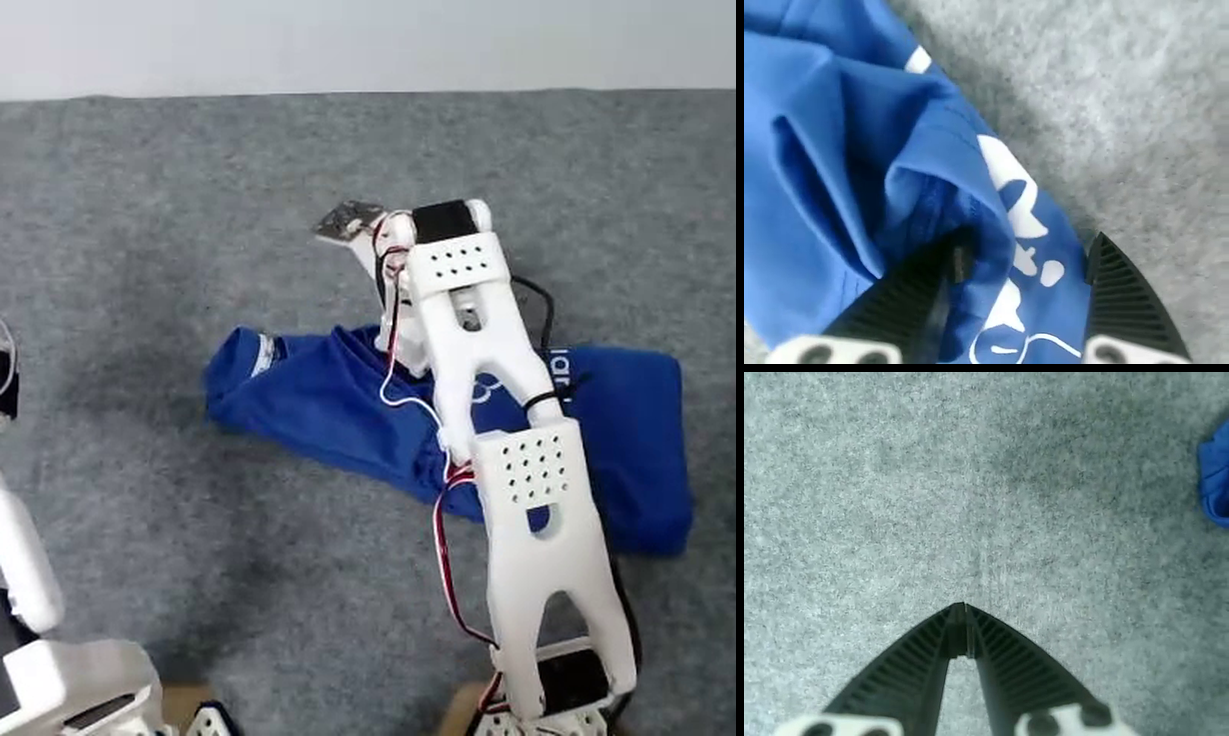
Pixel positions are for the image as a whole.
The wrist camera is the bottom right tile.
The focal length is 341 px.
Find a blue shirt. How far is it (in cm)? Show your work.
Position in the image: (1218, 478)
Endpoints: (1212, 433), (1212, 521)
Apparent span = 521 - 433 = 88 px
True span ≈ 4.7 cm
Depth = focal length · true span / apparent span = 341 · 4.7 / 88 = 18.2 cm
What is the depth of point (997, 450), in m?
0.20
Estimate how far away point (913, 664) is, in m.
0.10
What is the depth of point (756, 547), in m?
0.22
